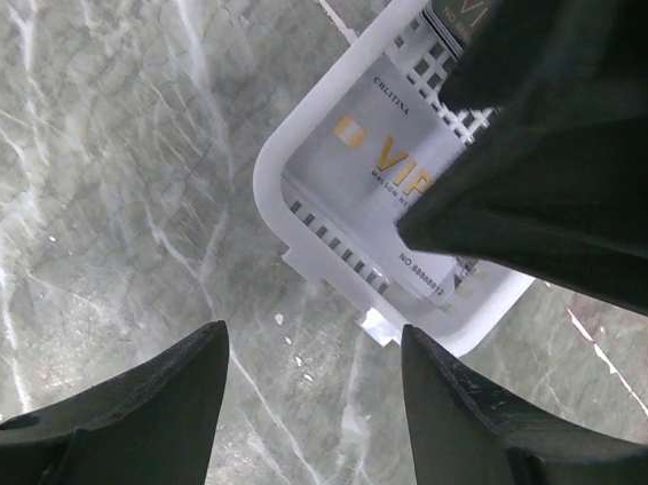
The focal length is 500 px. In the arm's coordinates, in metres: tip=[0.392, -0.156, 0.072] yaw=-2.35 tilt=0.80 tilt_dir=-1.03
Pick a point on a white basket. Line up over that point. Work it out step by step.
White basket: pixel (323, 254)
Going straight down, the gripper lands at: (283, 302)
Error right in the picture ≈ 0.007 m
Error up in the picture ≈ 0.023 m
Picture right, in the arm's axes = (cos(yaw), sin(yaw)) = (cos(-2.35), sin(-2.35)) = (-0.703, -0.711)
Picture up, in the arm's axes = (-sin(yaw), cos(yaw)) = (0.711, -0.703)
Move = error right × picture right + error up × picture up = 0.007 × (-0.703, -0.711) + 0.023 × (0.711, -0.703) = (0.011, -0.021) m
Target = tip + move = (0.392, -0.156) + (0.011, -0.021) = (0.403, -0.177) m
Distance to move = √(0.011² + (-0.021)²) = 0.024 m
Lined up to begin with (within 0.02 m)? 0.024 ≥ 0.02, so no
